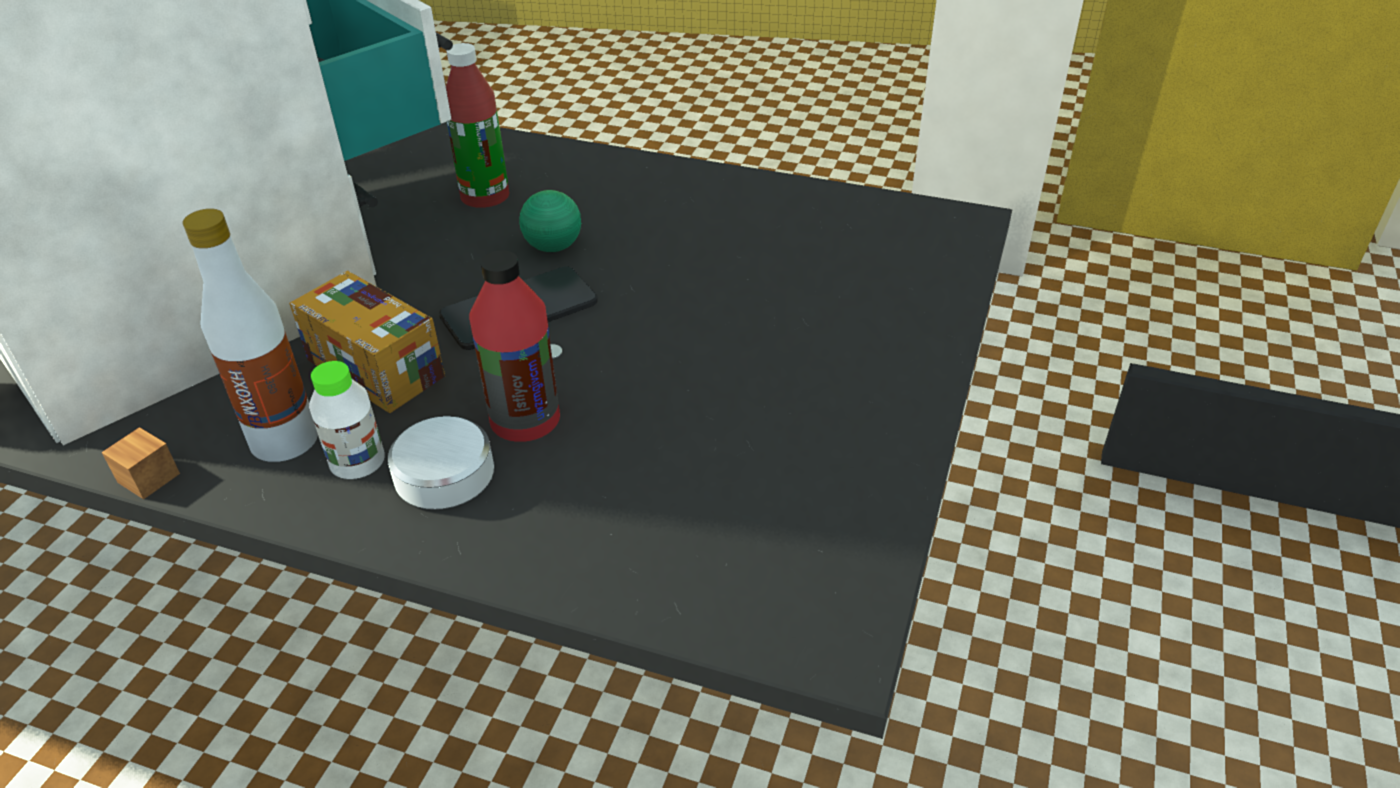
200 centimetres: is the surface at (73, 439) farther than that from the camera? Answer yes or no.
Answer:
no
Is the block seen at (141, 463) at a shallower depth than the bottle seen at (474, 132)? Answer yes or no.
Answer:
yes
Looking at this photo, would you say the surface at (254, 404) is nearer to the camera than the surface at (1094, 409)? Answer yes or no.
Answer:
yes
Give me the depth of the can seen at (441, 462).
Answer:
90.8 centimetres
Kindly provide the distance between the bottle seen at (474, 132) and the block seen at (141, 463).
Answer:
50.7 centimetres
